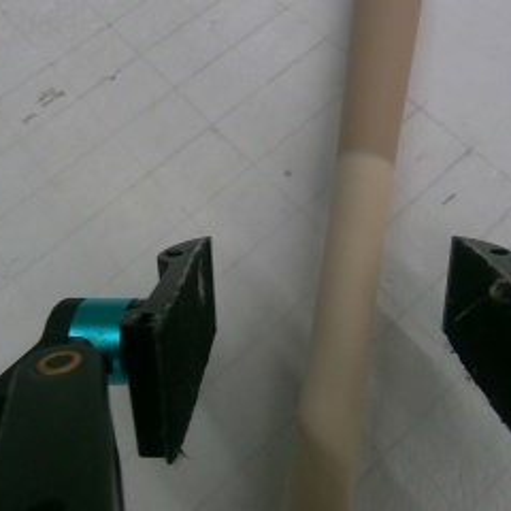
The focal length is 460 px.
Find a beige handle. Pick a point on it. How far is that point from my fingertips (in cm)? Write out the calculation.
Where the fingertips would meet: at (319, 282), depth ≈ 11.2 cm
Beige handle: at (354, 277), depth ≈ 10.6 cm
Ahead = object depth - fingertip depth = 10.6 - 11.2 = -0.6 cm
Right of the fingertips ≈ 0.7 cm
Down from the fingertips ≈ -0.1 cm
Total distance = sqrt(ahead^2 + right^2 + down^2) = sqrt((-0.6)^2 + 0.7^2 + (-0.1)^2) = 0.9 cm
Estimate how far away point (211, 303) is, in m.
0.10
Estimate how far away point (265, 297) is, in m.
0.12
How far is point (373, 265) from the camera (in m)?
0.11
